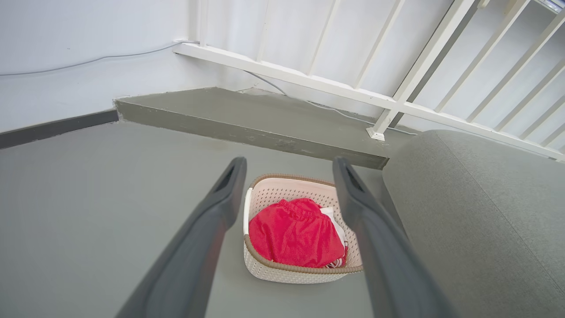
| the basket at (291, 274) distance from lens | 16.6 inches |
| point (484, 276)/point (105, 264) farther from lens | Point (105, 264) |
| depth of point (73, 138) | 24.5 inches |
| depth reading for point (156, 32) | 25.0 inches |
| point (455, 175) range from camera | 19.2 inches |
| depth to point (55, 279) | 15.0 inches |
